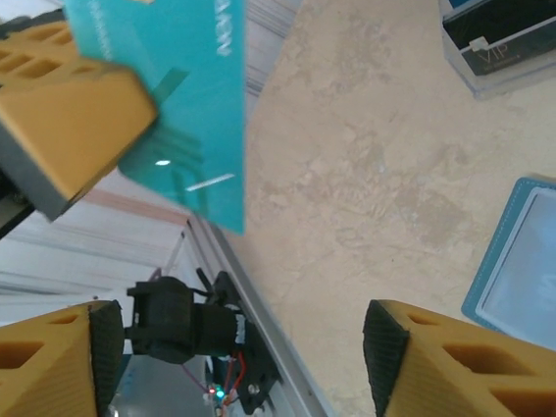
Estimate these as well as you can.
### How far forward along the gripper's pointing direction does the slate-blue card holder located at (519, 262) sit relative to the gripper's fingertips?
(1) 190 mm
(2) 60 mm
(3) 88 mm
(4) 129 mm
4

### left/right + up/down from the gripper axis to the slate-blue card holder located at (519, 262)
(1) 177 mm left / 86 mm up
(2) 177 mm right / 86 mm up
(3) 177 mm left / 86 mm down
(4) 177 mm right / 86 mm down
4

